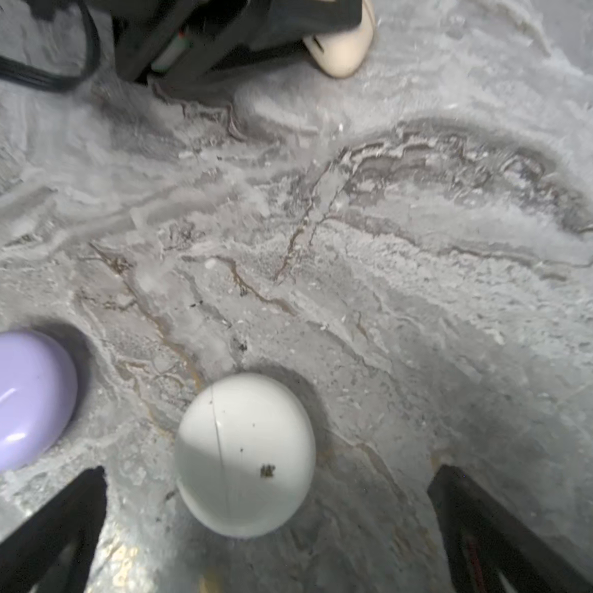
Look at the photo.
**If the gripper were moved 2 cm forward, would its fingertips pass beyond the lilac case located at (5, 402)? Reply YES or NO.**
NO

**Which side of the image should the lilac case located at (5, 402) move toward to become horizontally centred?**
Right

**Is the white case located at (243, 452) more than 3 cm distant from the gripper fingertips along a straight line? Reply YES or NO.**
NO

